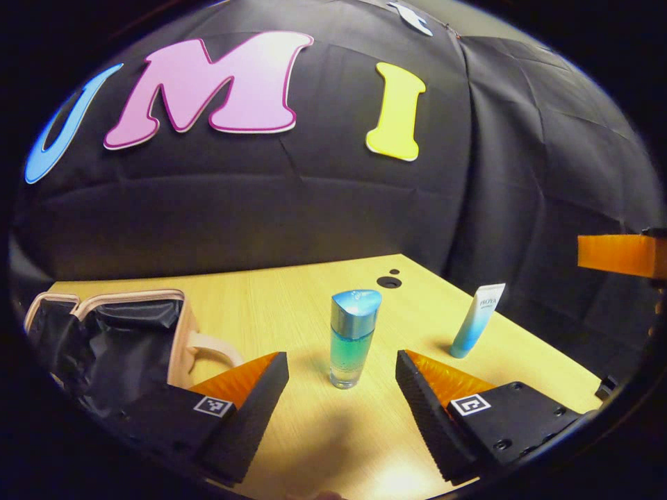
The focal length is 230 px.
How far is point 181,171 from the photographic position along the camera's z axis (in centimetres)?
30.0

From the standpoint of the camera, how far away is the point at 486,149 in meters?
0.48

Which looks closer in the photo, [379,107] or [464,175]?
[379,107]

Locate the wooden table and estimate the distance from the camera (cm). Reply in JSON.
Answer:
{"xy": [285, 305], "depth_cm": 37.7}

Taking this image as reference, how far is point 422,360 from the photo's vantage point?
0.11 meters

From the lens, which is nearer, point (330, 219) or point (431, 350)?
point (431, 350)

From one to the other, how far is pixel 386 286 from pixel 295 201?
0.885 feet

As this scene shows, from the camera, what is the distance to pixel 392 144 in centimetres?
43.9

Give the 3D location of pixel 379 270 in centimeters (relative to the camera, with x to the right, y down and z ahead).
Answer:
(10.9, 5.5, 52.3)

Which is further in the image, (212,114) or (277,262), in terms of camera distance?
(277,262)

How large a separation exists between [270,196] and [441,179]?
17.93 inches

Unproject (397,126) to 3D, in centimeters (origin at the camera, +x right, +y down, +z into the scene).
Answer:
(13.8, -31.7, 42.1)

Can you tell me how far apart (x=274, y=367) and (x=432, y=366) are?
9.2 centimetres

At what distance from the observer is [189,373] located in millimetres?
185

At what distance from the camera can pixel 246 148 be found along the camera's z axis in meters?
0.33

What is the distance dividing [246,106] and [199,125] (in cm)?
8.8

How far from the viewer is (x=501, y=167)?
470 mm

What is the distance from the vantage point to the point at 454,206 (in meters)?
0.62
